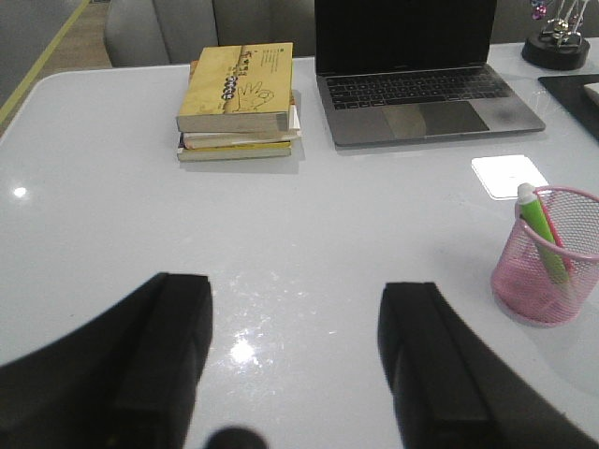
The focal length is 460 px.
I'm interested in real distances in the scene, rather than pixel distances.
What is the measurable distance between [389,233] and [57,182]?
42.2 cm

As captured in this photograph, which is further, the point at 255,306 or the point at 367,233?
the point at 367,233

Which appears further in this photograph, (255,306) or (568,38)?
(568,38)

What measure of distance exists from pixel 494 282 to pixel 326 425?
214mm

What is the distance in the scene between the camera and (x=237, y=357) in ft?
1.325

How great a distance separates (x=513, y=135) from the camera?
65.3 centimetres

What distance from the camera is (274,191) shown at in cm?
57.2

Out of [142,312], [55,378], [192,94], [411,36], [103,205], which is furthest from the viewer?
[411,36]

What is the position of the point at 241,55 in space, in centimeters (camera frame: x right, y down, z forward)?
(-9.1, -22.8, 70.9)

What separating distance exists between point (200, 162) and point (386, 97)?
1.007 feet

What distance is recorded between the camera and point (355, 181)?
584mm

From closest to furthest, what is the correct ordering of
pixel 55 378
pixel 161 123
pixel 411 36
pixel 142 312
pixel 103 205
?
1. pixel 55 378
2. pixel 142 312
3. pixel 103 205
4. pixel 161 123
5. pixel 411 36

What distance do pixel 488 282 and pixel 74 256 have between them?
1.416ft

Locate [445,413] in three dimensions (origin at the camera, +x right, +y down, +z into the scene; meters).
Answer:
(0.023, 0.033, 0.072)

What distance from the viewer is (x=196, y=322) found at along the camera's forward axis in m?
0.096

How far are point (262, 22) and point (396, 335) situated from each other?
1071 mm

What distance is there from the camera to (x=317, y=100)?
0.739 metres

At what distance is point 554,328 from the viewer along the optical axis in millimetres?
422

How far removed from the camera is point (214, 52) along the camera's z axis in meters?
0.725

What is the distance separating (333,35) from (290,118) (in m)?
0.212

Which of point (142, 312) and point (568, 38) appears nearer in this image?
point (142, 312)

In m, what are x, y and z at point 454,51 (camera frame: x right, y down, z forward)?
(0.262, -0.259, 0.787)

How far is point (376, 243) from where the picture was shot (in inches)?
19.78
